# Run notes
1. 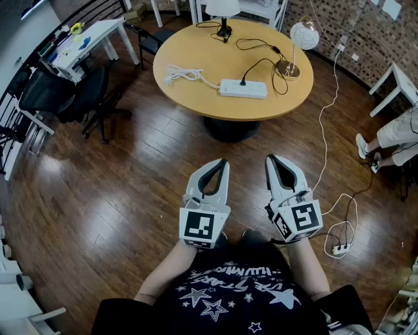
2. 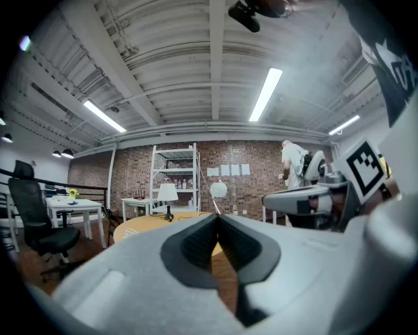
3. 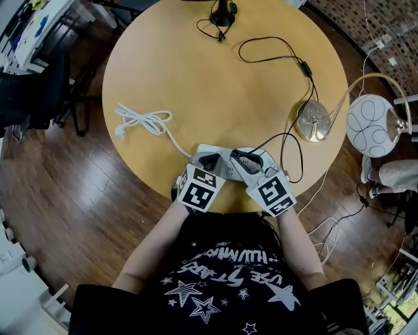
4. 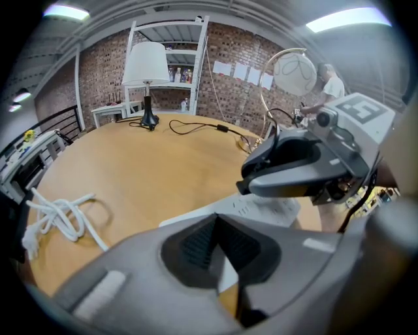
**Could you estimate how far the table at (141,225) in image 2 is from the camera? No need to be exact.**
0.6 m

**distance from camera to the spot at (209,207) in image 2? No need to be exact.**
2.2 m

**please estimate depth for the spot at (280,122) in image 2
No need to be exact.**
2.4 m

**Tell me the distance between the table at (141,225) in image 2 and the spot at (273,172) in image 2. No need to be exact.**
2.8 m

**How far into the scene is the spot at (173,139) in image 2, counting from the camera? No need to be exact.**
2.5 m

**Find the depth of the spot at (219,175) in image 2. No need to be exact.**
2.3 m

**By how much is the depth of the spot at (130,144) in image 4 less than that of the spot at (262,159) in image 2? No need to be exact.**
2.2 m

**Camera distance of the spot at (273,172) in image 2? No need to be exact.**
2.3 m

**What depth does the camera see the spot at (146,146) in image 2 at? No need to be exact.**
2.5 m

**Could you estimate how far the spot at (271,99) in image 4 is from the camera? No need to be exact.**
1.5 m

